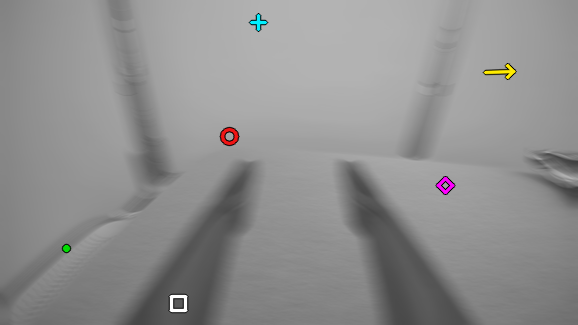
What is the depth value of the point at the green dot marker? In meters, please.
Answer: 0.489 m
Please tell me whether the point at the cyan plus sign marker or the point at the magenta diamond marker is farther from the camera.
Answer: the point at the cyan plus sign marker
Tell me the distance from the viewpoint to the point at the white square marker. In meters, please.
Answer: 0.053 m
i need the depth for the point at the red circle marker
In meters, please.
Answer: 0.825 m
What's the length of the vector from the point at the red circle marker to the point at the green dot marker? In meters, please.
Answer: 0.535 m
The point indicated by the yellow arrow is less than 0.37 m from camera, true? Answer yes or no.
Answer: no
